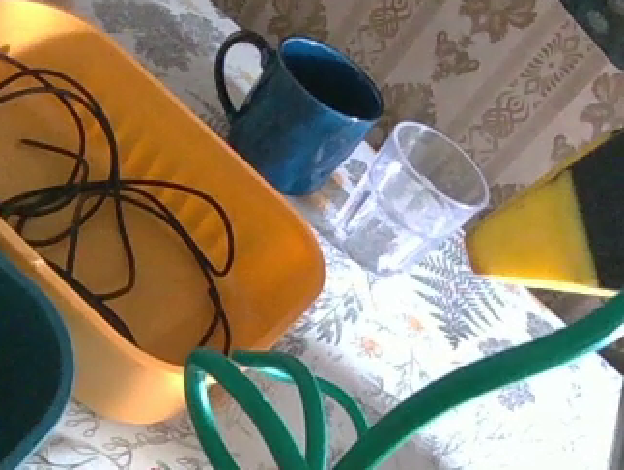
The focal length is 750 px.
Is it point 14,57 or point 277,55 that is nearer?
point 14,57

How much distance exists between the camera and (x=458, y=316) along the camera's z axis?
0.58 meters

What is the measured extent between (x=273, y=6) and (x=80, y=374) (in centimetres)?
51.3

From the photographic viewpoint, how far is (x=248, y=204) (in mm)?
440

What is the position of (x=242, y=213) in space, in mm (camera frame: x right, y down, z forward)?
(-41, -12, 444)

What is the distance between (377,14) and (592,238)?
0.53 meters

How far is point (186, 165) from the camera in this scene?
0.45 m

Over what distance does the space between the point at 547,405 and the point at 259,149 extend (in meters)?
0.29

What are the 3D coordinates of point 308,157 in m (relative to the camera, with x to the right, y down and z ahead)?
(-0.003, -0.054, 0.530)

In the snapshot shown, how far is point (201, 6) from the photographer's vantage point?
2.266ft

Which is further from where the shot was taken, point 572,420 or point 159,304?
point 572,420

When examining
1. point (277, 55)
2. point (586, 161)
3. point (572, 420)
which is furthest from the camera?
point (572, 420)

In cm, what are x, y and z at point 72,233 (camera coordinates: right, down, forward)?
(-12.9, -0.1, 40.1)

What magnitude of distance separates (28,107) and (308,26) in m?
0.35

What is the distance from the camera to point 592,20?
259mm

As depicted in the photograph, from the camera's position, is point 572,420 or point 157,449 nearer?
point 157,449

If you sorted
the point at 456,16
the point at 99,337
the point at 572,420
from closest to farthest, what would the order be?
the point at 99,337 → the point at 572,420 → the point at 456,16

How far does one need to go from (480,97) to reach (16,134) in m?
0.42

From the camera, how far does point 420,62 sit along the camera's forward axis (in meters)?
0.70

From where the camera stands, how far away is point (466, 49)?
681 millimetres

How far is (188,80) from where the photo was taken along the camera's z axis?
1.945 ft

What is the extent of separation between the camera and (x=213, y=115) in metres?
0.58

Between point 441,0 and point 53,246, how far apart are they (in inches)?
17.06
